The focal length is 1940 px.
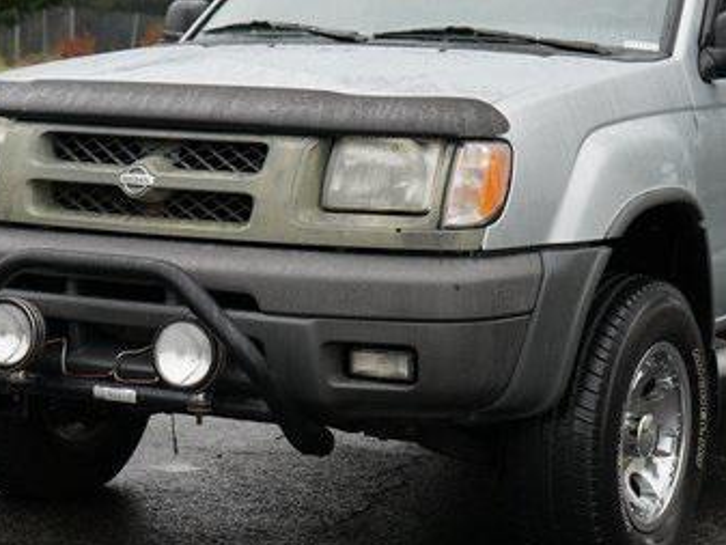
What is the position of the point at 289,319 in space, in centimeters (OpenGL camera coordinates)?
(-18, -11, -474)

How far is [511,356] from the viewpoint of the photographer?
4.79 metres

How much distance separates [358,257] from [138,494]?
1.88m

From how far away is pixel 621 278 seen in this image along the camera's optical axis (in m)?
5.37

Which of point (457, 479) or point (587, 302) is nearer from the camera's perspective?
point (587, 302)

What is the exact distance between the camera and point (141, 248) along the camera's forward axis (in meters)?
4.96

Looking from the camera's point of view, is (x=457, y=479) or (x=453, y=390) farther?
(x=457, y=479)

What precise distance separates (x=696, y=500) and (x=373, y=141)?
1.79 metres

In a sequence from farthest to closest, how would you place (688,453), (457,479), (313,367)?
1. (457,479)
2. (688,453)
3. (313,367)

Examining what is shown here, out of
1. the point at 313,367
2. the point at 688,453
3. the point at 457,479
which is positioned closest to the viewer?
the point at 313,367

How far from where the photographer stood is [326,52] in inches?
221

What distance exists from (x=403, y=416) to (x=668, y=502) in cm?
106

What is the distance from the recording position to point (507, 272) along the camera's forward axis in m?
4.76

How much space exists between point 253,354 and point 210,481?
74.5 inches

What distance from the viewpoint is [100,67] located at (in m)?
5.53

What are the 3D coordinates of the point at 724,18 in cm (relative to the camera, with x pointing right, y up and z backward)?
(107, 75, -571)

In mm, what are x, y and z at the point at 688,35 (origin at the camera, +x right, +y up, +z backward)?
(986, 718, -5835)

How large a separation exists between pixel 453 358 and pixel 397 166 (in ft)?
1.64

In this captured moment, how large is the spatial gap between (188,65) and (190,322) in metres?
0.95

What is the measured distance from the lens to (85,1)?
47206mm

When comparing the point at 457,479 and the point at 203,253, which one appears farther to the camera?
the point at 457,479

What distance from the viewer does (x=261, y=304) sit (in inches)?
188

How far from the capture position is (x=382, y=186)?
15.7 ft
